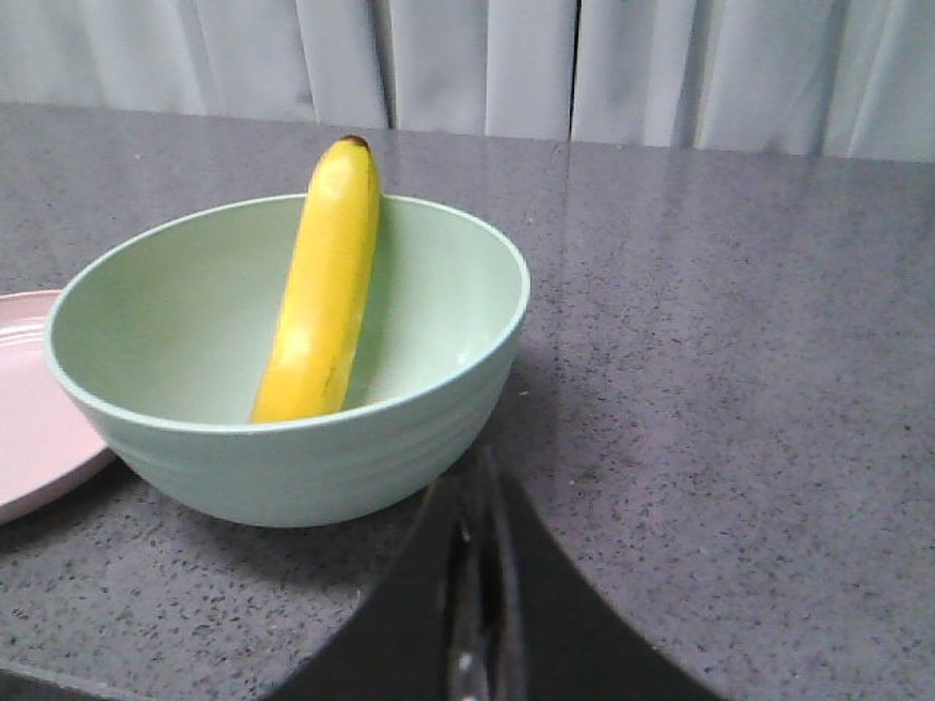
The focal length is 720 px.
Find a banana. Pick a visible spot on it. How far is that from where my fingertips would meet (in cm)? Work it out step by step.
Where the fingertips would meet: at (481, 531), depth ≈ 11.7 cm
Banana: at (323, 285), depth ≈ 34.5 cm
Forward = object depth - fingertip depth = 34.5 - 11.7 = 22.8 cm
Right of the fingertips ≈ -7.0 cm
Down from the fingertips ≈ -5.5 cm
Total distance = √(forward² + right² + down²) = √(22.8² + (-7.0)² + (-5.5)²) = 24.5 cm
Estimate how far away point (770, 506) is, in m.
0.330
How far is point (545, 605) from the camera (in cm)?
7.6
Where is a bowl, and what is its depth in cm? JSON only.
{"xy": [425, 424], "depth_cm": 25.9}
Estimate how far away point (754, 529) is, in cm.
31.9
